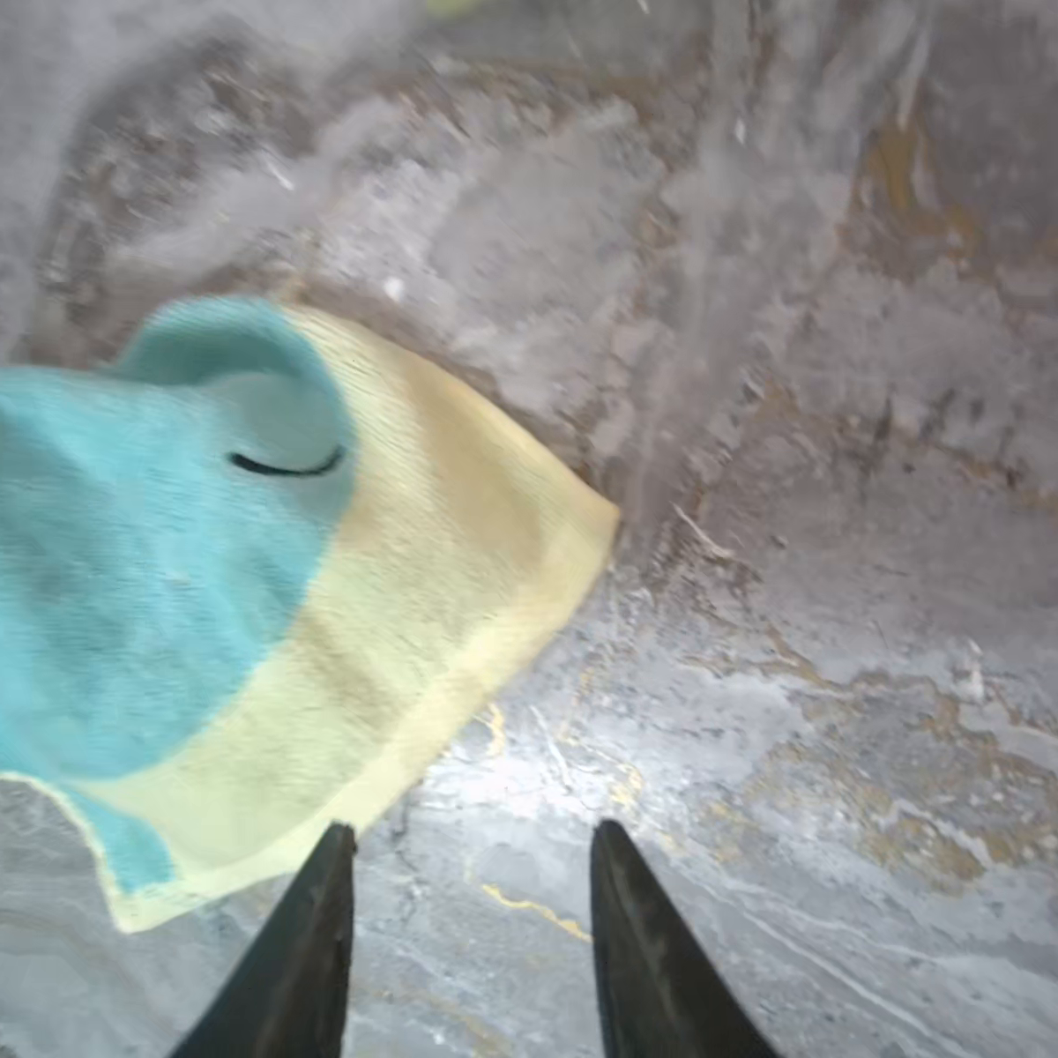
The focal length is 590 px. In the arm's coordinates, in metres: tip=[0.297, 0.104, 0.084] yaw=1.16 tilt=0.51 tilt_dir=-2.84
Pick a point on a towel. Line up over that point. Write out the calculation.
Towel: pixel (197, 575)
Where the gripper would land: (560, 690)
Error right in the image: about -0.084 m
Error up in the image: about 0.032 m
Image right, in the arm's axes = (cos(yaw), sin(yaw)) = (cos(1.16), sin(1.16)) = (0.399, 0.917)
Image up, in the arm's axes = (-sin(yaw), cos(yaw)) = (-0.917, 0.399)
Move = error right * image right + error up * image up = -0.084 * (0.399, 0.917) + 0.032 * (-0.917, 0.399) = (-0.063, -0.064) m
Target = tip + move = (0.297, 0.104) + (-0.063, -0.064) = (0.234, 0.040) m
Distance to move = sqrt((-0.063)^2 + (-0.064)^2) = 0.090 m
Lined up already (within 0.02 m)? 0.090 >= 0.02, so no
